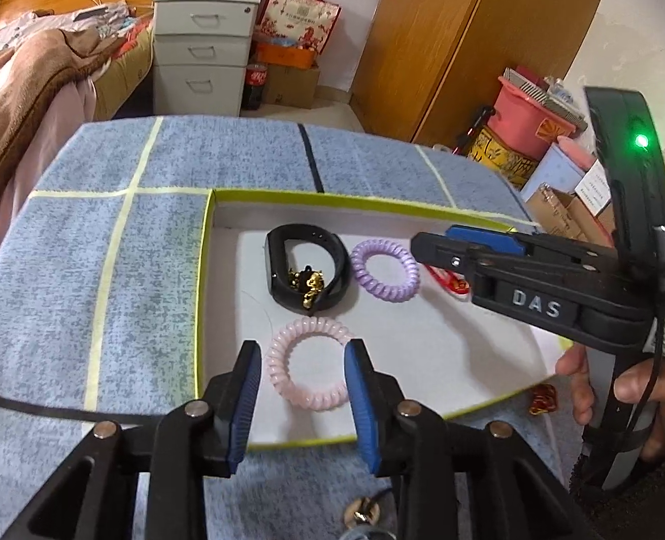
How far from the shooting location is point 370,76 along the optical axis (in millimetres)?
1322

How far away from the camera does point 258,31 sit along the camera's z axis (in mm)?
1083

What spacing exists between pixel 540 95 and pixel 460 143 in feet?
1.25

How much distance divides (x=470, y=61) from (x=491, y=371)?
1.02 meters

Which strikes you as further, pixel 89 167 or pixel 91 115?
pixel 91 115

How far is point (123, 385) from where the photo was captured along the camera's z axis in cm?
12.4

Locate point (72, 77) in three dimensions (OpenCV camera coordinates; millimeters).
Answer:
(-550, -426, 398)

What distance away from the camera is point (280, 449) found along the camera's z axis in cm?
13.3

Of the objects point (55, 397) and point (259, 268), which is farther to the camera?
point (259, 268)

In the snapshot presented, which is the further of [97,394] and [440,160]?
[440,160]

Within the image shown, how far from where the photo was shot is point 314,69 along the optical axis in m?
1.29

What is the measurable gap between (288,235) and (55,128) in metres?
0.55

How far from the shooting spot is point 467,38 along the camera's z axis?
0.72 metres

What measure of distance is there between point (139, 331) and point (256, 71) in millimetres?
1373

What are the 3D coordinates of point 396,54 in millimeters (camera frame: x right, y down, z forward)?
(293, -904, 1074)

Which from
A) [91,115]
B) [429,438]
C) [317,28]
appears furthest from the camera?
[317,28]

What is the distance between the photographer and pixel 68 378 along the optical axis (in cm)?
11.1

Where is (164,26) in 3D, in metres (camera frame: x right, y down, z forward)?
(-0.574, -0.882, 0.740)

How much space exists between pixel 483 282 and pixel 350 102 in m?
1.78

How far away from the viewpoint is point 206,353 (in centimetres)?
14.7

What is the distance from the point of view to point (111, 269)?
0.16 metres

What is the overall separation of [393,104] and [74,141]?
1.20 m

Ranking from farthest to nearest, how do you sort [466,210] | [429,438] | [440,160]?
[440,160]
[466,210]
[429,438]
